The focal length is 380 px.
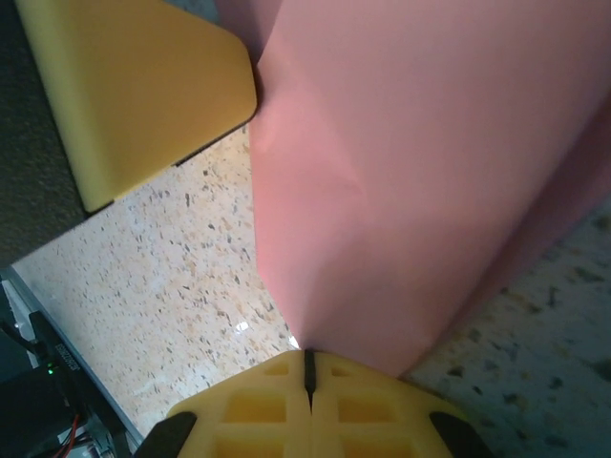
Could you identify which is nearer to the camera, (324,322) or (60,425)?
(324,322)

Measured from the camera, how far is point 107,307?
8.30 inches

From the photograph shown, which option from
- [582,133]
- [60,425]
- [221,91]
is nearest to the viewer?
[582,133]

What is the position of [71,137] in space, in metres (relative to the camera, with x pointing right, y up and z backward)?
(-0.033, 0.013, -0.051)

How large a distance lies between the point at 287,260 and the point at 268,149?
1.03 inches

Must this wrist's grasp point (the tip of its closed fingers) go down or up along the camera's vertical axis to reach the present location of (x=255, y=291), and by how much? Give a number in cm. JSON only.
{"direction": "up", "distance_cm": 1.8}

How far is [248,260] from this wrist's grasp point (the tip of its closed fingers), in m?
0.033

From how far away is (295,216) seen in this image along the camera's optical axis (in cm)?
8.4

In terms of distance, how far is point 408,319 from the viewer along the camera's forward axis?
7.1 cm

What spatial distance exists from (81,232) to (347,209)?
0.183 m

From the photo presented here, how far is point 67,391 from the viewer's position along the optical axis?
31.4 centimetres

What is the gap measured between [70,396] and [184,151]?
0.344 meters

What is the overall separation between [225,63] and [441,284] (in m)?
0.056

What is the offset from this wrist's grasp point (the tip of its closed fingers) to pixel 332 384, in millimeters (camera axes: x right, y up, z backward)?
(4, 5, 21)

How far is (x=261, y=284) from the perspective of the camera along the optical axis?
10.1cm

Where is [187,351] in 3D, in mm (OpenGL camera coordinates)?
(-48, -48, -149)

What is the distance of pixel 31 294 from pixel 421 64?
1.574ft

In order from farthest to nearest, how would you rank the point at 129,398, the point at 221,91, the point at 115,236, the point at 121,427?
the point at 121,427
the point at 129,398
the point at 115,236
the point at 221,91

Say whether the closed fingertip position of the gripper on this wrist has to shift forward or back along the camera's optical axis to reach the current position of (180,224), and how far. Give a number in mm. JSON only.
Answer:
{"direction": "forward", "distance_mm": 28}

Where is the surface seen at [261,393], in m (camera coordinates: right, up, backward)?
(-0.009, -0.030, -0.070)

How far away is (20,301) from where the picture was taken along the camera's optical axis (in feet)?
1.551

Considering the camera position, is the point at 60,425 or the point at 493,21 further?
the point at 60,425

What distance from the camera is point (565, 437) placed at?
0.188ft

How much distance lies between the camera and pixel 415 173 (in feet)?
0.202

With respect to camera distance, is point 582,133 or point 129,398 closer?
point 582,133

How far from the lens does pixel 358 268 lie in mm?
76
